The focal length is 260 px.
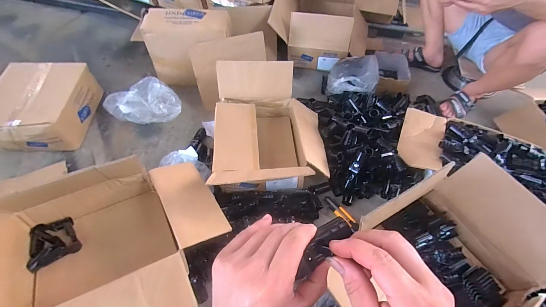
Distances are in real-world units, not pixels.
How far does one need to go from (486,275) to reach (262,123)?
79.8cm

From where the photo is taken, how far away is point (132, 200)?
0.765 meters

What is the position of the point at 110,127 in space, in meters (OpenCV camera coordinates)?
(-0.613, -0.098, 0.995)

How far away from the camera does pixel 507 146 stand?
0.835 m

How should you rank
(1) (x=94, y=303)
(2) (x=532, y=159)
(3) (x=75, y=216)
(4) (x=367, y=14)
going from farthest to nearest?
1. (4) (x=367, y=14)
2. (2) (x=532, y=159)
3. (3) (x=75, y=216)
4. (1) (x=94, y=303)

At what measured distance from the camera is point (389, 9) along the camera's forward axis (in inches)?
53.44

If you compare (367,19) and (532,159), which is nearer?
(532,159)

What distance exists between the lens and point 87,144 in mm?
964

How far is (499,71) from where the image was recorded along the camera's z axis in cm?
97.6

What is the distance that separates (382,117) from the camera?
0.950m

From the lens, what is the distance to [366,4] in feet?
4.428

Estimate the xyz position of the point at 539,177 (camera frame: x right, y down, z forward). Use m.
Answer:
(0.794, 0.073, 0.787)

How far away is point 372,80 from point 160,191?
36.32 inches

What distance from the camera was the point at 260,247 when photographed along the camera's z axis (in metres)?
0.257

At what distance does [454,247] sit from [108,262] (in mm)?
902

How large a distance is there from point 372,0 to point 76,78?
138.4 centimetres

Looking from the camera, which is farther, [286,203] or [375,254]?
[286,203]

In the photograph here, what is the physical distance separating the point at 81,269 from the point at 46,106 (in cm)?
63.7

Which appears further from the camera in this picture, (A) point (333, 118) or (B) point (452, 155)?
(A) point (333, 118)

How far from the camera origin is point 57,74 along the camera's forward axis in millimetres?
1007

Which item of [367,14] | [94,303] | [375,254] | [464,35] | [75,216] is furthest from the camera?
[367,14]

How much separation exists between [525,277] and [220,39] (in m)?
1.154

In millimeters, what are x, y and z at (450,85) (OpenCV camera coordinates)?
(914, -349, 1361)
